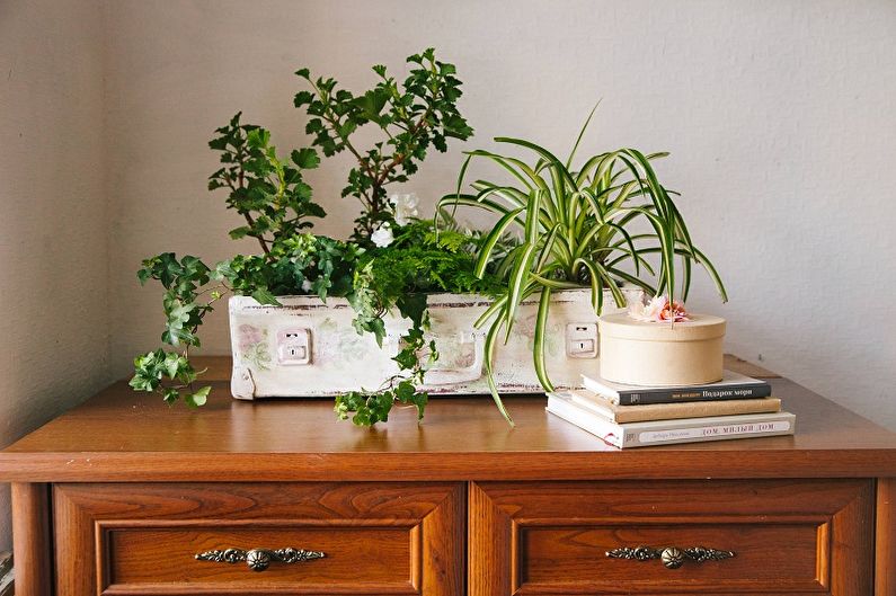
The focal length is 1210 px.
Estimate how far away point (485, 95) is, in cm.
201.4
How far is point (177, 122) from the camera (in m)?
2.007
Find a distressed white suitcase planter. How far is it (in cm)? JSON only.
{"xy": [357, 361], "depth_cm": 168.8}
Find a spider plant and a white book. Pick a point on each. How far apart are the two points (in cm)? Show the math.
Spider plant: at (576, 234), depth ≈ 168.9 cm
White book: at (671, 426), depth ≈ 147.7 cm
Difference across the image ≈ 26.3 cm
Depth difference = 168.9 − 147.7 = 21.2 cm
Distance = √(difference across the image² + depth difference²) = √(26.3² + 21.2²) = 33.8 cm
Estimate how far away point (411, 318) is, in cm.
163.8
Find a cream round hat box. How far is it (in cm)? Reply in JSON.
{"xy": [661, 350], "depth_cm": 153.1}
